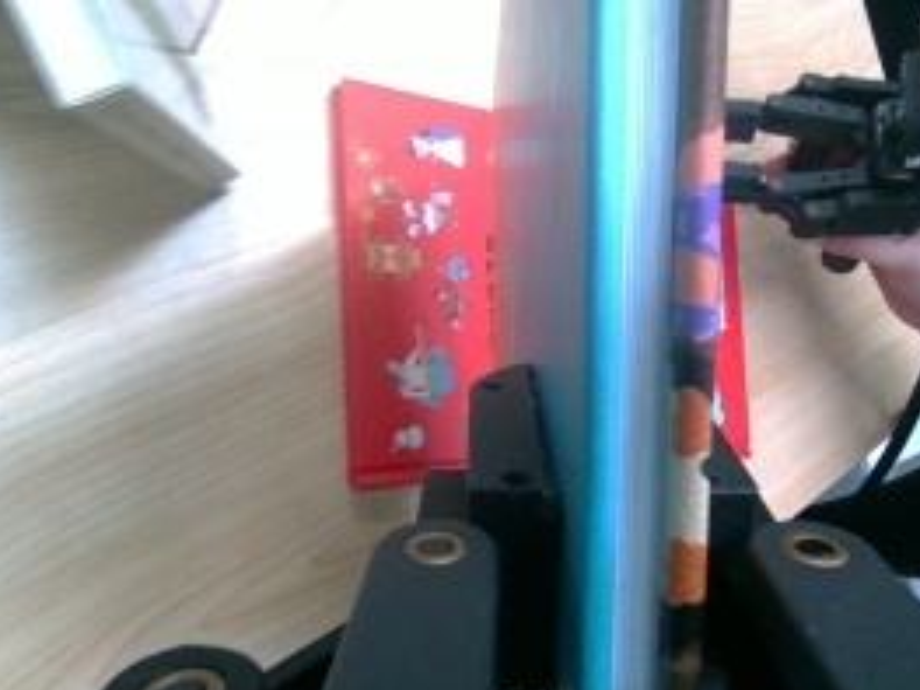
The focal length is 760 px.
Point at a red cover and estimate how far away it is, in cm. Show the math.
Position in the image: (414, 166)
Opposite edges: (412, 96), (412, 481)
Size in pixels = 481 - 96 = 385 px
Actual size ≈ 17.3 cm
Depth = focal length * actual size / size in pixels = 760 * 17.3 / 385 = 34.2 cm
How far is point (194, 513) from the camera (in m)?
0.292
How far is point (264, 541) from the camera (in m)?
0.306
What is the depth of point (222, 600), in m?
0.296
